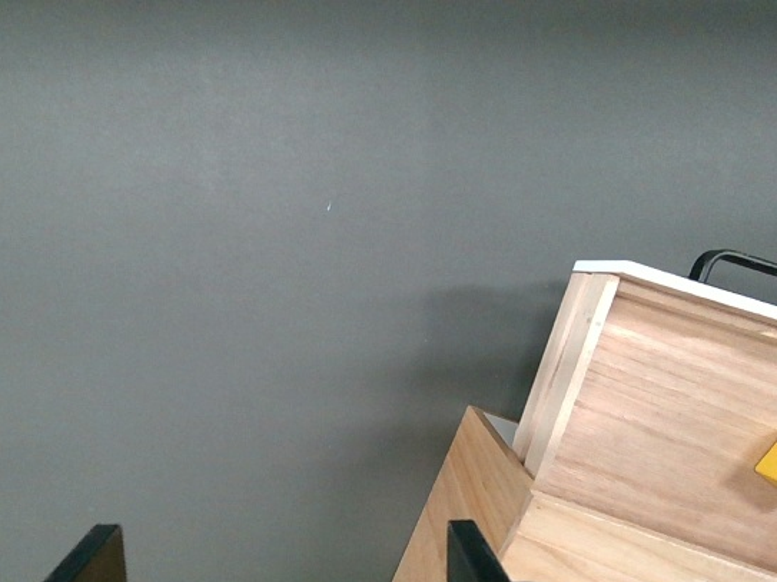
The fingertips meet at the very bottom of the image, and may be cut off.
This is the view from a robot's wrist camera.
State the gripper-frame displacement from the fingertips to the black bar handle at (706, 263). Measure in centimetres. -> 29.4 centimetres right, 10.4 centimetres up, 25.5 centimetres forward
